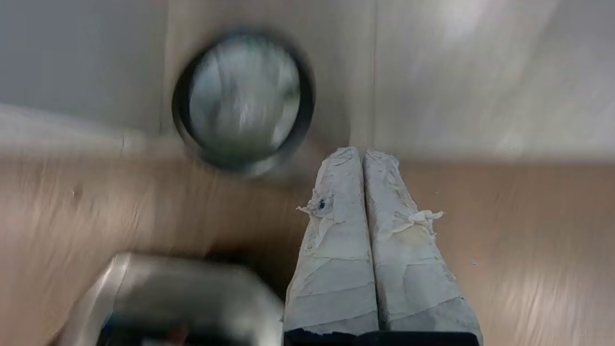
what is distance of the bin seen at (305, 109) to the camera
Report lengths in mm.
505mm
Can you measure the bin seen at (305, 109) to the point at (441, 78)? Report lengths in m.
0.429m
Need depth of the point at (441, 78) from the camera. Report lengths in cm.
78.6cm
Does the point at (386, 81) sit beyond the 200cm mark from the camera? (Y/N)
N
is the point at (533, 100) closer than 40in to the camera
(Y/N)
Y
